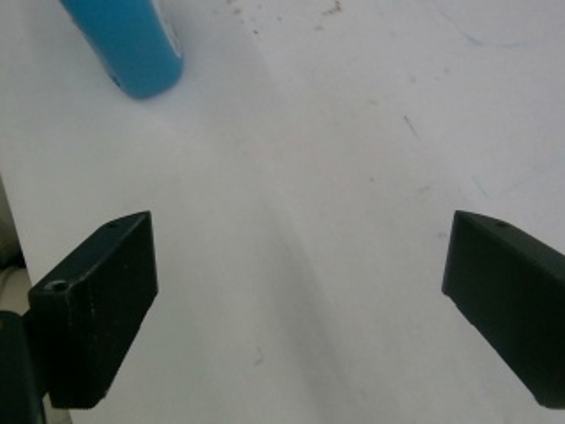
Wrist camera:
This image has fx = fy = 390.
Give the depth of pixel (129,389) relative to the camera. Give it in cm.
About 19.2 centimeters
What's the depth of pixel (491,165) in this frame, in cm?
About 22.1 centimeters
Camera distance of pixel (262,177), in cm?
About 22.4 centimeters
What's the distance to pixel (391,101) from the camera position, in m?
About 0.235 meters
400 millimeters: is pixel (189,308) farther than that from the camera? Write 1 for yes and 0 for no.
0
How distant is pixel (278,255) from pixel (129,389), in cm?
About 10.3 centimeters
